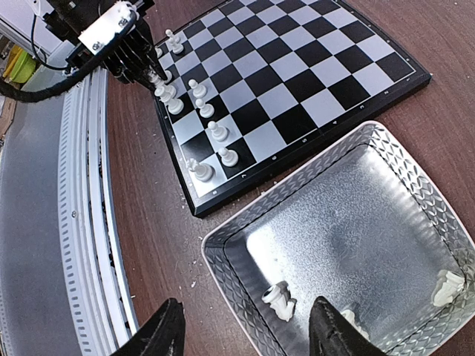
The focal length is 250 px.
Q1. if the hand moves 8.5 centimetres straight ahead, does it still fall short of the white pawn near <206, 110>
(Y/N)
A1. Y.

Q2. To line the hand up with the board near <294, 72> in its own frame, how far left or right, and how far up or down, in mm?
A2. Right by 52 millimetres, up by 88 millimetres.

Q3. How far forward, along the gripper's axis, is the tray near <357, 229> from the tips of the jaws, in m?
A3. ~0.098 metres.

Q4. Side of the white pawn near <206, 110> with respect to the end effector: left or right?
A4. Left.

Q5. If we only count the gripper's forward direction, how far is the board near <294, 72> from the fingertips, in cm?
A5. ~20.3 centimetres.

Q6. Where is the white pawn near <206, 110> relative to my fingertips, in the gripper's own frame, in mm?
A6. Left by 38 millimetres, up by 47 millimetres, forward by 198 millimetres.

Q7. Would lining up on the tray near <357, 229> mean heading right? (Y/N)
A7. Y.

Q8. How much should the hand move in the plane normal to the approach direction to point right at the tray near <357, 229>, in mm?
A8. Right by 96 millimetres, down by 32 millimetres.

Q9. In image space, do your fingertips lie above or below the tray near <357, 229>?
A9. Below.

